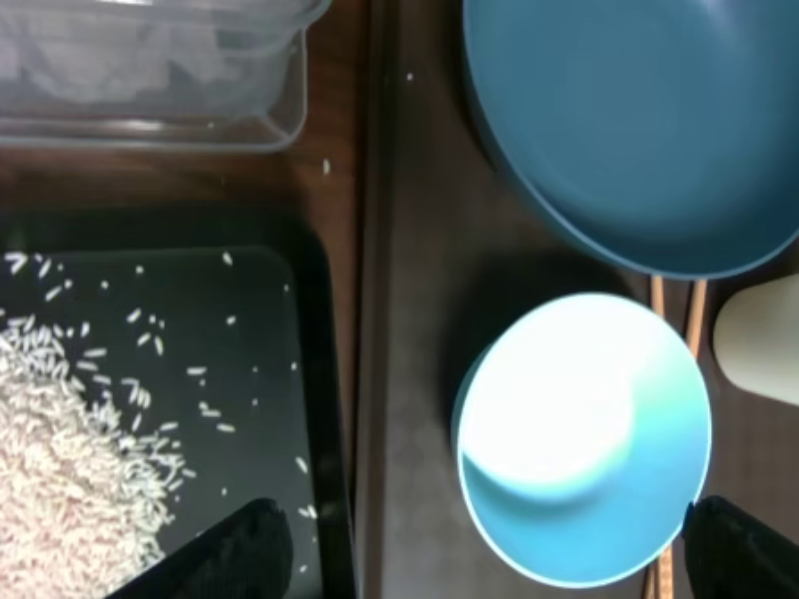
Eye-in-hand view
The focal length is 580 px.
[INFO] left/right shift for the light-blue bowl seen at 580,428: right by 4.8 centimeters
[INFO] the black tray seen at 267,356 horizontal side vs hand: left
[INFO] the light-blue bowl seen at 580,428 approach-axis distance ahead of gripper: 16.4 centimeters
[INFO] the black tray forward separation from the fingertips along the approach axis: 13.7 centimeters
